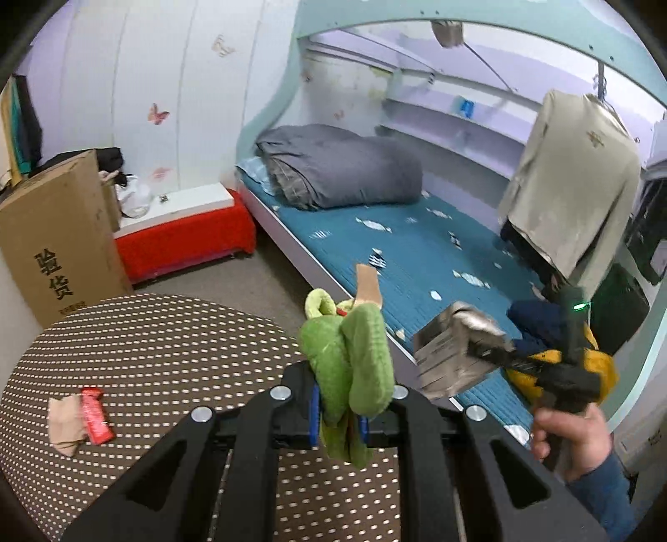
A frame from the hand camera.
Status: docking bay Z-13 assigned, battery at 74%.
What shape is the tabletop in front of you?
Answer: Round
Range to the teal sheet at (417, 250)? Answer in millimeters. Answer in JSON.
Answer: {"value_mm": 1009}
Is the grey duvet at (342, 167) or the round dotted table at (167, 342) the nearer one? Answer in JSON.
Answer: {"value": "round dotted table"}
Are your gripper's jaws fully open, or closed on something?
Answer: They are closed on something.
Which of these is closer to the viewer: pixel (414, 243) or pixel (345, 127)? Answer in JSON.
Answer: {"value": "pixel (414, 243)"}
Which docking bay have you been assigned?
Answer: I have been assigned docking bay Z-13.
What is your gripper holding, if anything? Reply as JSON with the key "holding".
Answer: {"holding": "green plush toy"}
